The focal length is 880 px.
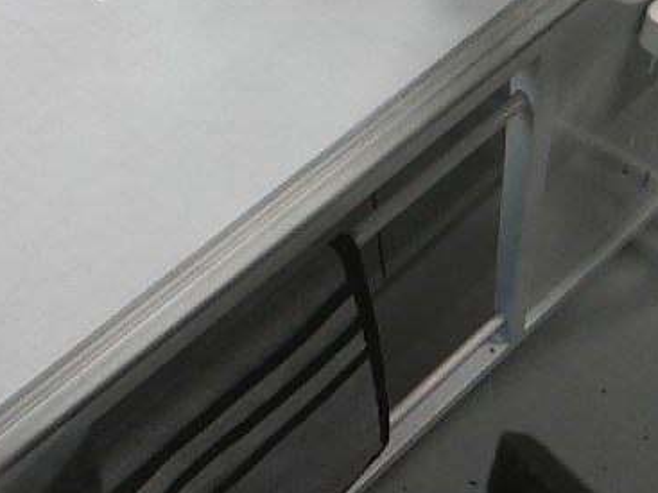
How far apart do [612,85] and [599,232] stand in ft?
0.674

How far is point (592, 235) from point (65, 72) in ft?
1.833

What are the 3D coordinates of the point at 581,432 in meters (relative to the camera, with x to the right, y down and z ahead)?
(0.319, 0.236, 1.139)

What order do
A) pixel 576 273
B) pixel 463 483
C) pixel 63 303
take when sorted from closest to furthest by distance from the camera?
pixel 63 303 → pixel 576 273 → pixel 463 483

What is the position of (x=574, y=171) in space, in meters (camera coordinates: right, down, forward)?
(0.174, -0.053, 0.636)

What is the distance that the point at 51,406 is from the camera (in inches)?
12.24

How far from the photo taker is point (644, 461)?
1111mm

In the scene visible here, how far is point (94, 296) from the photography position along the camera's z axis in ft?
1.028

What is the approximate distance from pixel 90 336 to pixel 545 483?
0.243 meters

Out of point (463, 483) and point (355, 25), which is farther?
point (463, 483)

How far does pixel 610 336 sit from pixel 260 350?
2.817 feet

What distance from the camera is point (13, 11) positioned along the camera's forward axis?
28.3 centimetres

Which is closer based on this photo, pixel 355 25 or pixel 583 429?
pixel 355 25

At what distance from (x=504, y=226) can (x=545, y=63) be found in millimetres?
160

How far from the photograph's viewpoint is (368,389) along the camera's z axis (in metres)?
0.580

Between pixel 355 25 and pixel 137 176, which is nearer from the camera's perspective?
pixel 137 176

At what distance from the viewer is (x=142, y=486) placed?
0.446 meters

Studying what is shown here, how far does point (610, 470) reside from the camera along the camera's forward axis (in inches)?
43.71

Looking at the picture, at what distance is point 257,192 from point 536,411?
2.961 ft

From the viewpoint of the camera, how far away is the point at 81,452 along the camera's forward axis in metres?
0.103

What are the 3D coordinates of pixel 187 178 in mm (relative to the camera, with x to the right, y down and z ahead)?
(-52, -25, 324)

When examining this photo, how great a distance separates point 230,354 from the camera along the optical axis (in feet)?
1.438

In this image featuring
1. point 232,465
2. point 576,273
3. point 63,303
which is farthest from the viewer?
point 576,273
